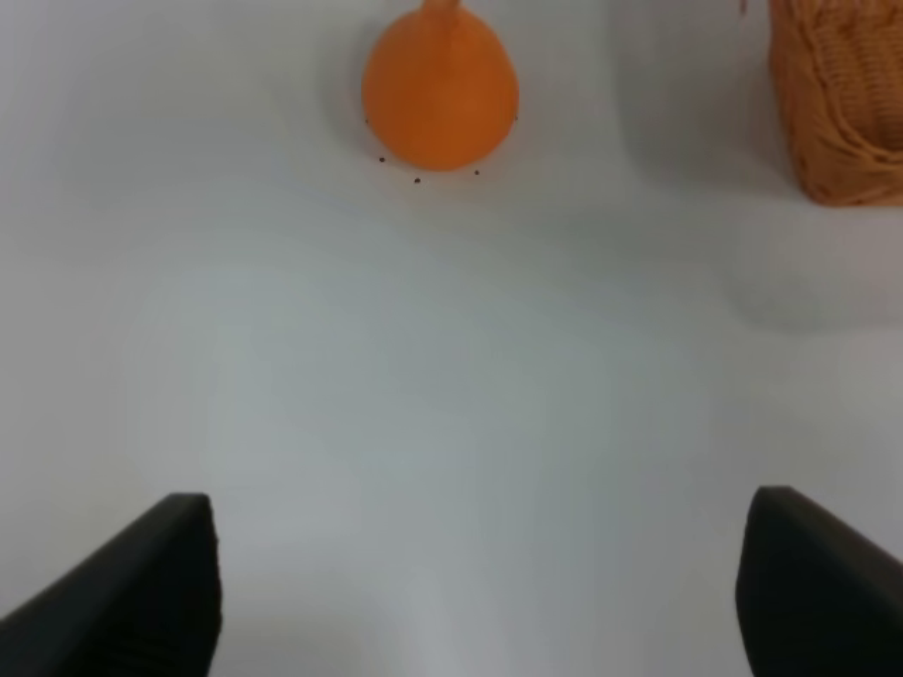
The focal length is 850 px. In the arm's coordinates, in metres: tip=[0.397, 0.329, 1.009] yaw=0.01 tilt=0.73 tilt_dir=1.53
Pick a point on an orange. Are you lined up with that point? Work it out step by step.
Orange: at (440, 78)
Going straight down, the gripper lands at: (434, 611)
Gap right in the image ≈ 0.000 m
Gap up in the image ≈ 0.247 m
Image right, in the arm's axes = (cos(yaw), sin(yaw)) = (cos(0.01), sin(0.01)) = (1.000, 0.010)
Image up, in the arm's axes = (-sin(yaw), cos(yaw)) = (-0.010, 1.000)
Move = gap right · image right + gap up · image up = 0.000 · (1.000, 0.010) + 0.247 · (-0.010, 1.000) = (-0.002, 0.247) m
Goal = tip + move = (0.397, 0.329) + (-0.002, 0.247) = (0.395, 0.576) m
Distance to move = √((-0.002)² + 0.247²) = 0.247 m
Lined up (within 0.02 m)? 0.247 ≥ 0.02, so no
